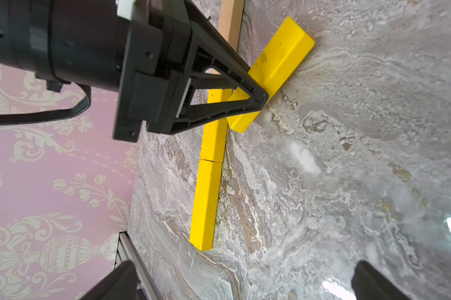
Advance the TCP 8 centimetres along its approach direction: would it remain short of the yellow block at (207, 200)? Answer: Yes.
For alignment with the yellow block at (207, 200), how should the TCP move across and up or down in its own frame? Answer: Left by 3.9 centimetres, then down by 7.0 centimetres.
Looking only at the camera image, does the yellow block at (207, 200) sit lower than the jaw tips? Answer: No.
